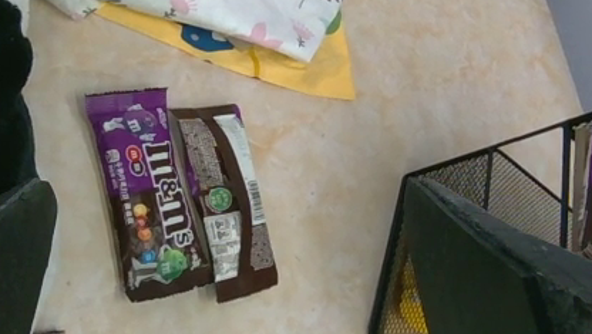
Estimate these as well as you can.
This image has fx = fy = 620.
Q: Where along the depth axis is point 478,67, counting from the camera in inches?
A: 28.1 inches
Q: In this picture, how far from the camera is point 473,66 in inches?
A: 27.9 inches
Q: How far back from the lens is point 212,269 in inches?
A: 16.6 inches
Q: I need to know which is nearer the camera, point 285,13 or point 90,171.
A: point 90,171
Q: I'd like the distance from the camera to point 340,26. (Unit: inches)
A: 23.0 inches
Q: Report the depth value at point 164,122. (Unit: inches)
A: 16.6 inches
